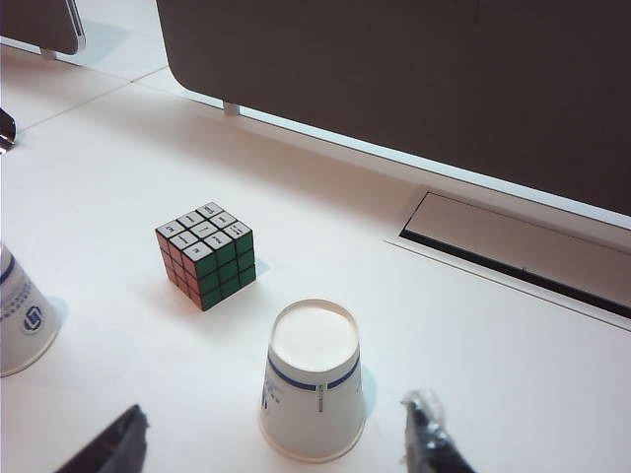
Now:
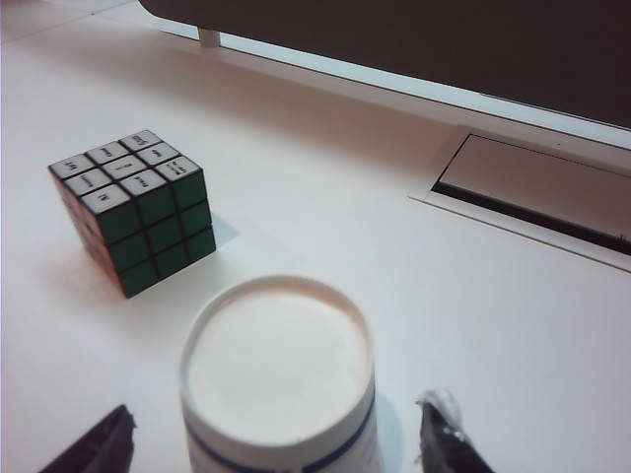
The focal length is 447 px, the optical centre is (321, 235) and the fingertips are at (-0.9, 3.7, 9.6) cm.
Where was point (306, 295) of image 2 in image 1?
[327, 309]
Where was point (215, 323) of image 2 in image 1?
[281, 324]
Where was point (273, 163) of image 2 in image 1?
[288, 215]
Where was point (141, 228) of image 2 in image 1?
[216, 268]
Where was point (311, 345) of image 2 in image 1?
[329, 332]
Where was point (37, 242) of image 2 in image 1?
[136, 274]
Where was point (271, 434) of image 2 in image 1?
[314, 366]
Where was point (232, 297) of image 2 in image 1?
[287, 311]
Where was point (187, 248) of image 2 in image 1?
[239, 279]
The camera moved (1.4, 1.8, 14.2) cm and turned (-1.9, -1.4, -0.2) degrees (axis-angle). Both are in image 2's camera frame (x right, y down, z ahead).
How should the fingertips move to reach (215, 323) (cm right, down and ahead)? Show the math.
In image 1: (281, 324)
Lens distortion: small
Without the rotation = (281, 324) rotated by (1.9, 1.4, 0.2) degrees = (292, 308)
Shift in x = 292 - 215 = 77 px
Pixels from centre = 292 - 321 = -29 px
Depth = (focal length * move right - pixels from centre * move ahead) / shift = (447 * 1.4 - (-29) * 14.2) / 77 = (625.8 - (-411.8)) / 77 = 1037.6 / 77 = 13.5 cm
Right of the camera = (x - centre x) * depth / focal length = (215 - 321) * 13.5 / 447 = -3.2 cm
Down from the camera = (y - centre y) * depth / focal length = (323 - 235) * 13.5 / 447 = 2.7 cm
Offset = (right, down, depth) - fingertips = (-3.2, 2.7, 13.5) - (-0.9, 3.7, 9.6) = (-2.3, -1.0, 3.9) cm
Between the fingers? no
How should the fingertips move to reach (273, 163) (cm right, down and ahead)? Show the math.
In image 1: (288, 215)
Lens distortion: small
Without the rotation = (288, 215) rotated by (1.9, 1.4, 0.2) degrees = (299, 200)
Shift in y = 200 - 163 = 37 px
Pixels from centre = 200 - 235 = -35 px
Depth = (focal length * move down - pixels from centre * move ahead) / shift = (447 * 1.8 - (-35) * 14.2) / 37 = (804.6 - (-497)) / 37 = 1301.6 / 37 = 35.2 cm
Right of the camera = (x - centre x) * depth / focal length = (273 - 321) * 35.2 / 447 = -3.8 cm
Down from the camera = (y - centre y) * depth / focal length = (163 - 235) * 35.2 / 447 = -5.7 cm
Offset = (right, down, depth) - fingertips = (-3.8, -5.7, 35.2) - (-0.9, 3.7, 9.6) = (-2.9, -9.4, 25.6) cm
Between the fingers? no
